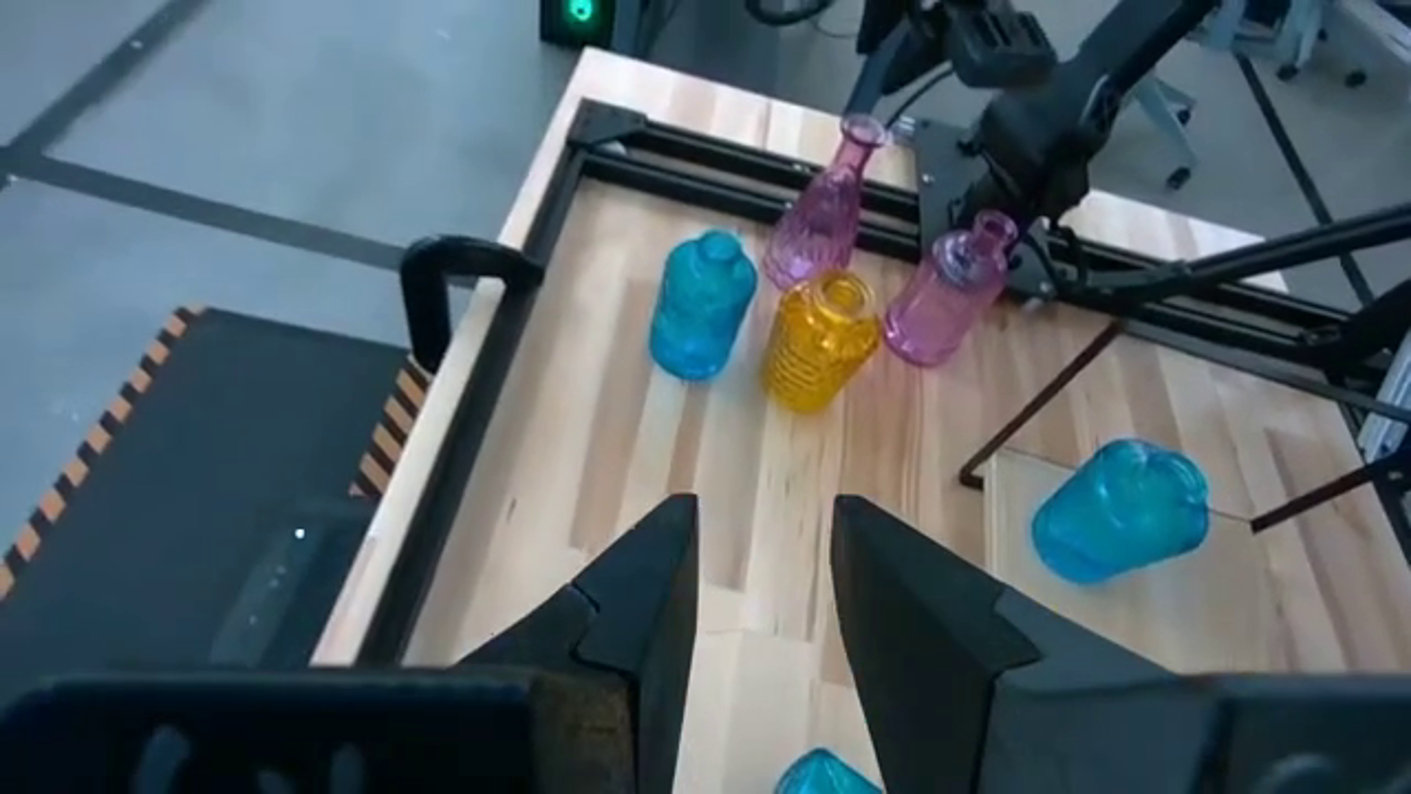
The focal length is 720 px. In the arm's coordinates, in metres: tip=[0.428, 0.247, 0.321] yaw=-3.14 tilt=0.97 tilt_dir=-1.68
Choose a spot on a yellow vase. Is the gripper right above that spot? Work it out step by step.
Yellow vase: at (825, 334)
Where the gripper would land: (633, 792)
Error right in the image ≈ 0.102 m
Error up in the image ≈ 0.256 m
Image right, in the arm's axes = (cos(yaw), sin(yaw)) = (cos(-3.14), sin(-3.14)) = (-1.000, -0.002)
Image up, in the arm's axes = (-sin(yaw), cos(yaw)) = (0.002, -1.000)
Move = error right × image right + error up × image up = 0.102 × (-1.000, -0.002) + 0.256 × (0.002, -1.000) = (-0.101, -0.256) m
Target = tip + move = (0.428, 0.247) + (-0.101, -0.256) = (0.327, -0.009) m
Length of the move = √((-0.101)² + (-0.256)²) = 0.275 m
Lined up (within 0.02 m)? 0.275 ≥ 0.02, so no
